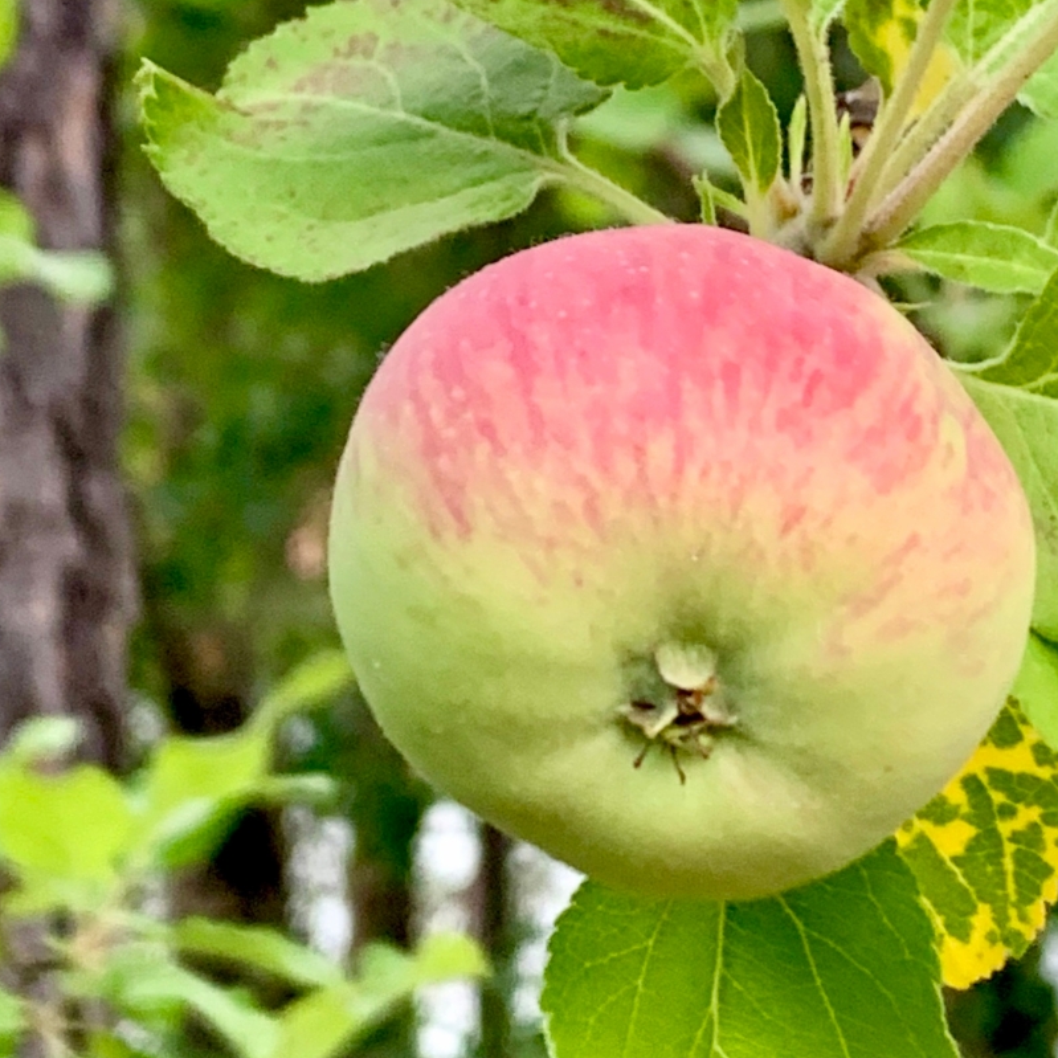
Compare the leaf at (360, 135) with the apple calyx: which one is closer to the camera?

Going with the apple calyx.

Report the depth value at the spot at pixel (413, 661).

Its depth is about 0.233 m.

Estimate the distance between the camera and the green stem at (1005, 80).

Estimated at 0.260 m.

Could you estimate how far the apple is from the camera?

It's about 0.232 m away.

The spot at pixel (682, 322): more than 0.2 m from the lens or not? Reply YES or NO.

YES

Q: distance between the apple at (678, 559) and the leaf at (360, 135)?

~0.074 m

